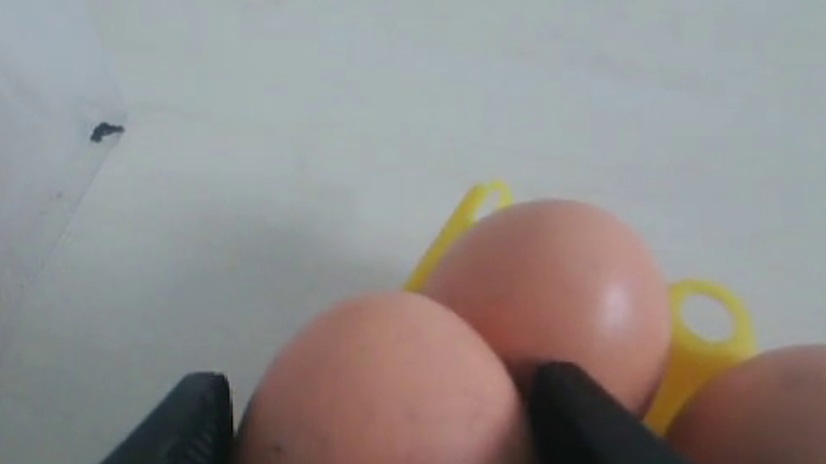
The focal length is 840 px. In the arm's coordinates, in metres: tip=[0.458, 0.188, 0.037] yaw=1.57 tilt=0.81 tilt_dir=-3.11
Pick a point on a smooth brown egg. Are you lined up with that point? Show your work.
Smooth brown egg: at (381, 418)
Where the gripper would land if lowered vertically: (379, 432)
Error right in the picture ≈ 0.000 m
Error up in the picture ≈ -0.003 m
Picture right, in the arm's axes = (cos(yaw), sin(yaw)) = (cos(1.57), sin(1.57)) = (0.001, 1.000)
Picture up, in the arm's axes = (-sin(yaw), cos(yaw)) = (-1.000, 0.001)
Move = error right × picture right + error up × picture up = 0.000 × (0.001, 1.000) + (-0.003) × (-1.000, 0.001) = (0.003, 0.000) m
New position = tip + move = (0.458, 0.188) + (0.003, 0.000) = (0.461, 0.188) m
Distance to move = √(0.003² + 0.000²) = 0.003 m
Lined up (within 0.02 m)? 0.003 < 0.02, so yes
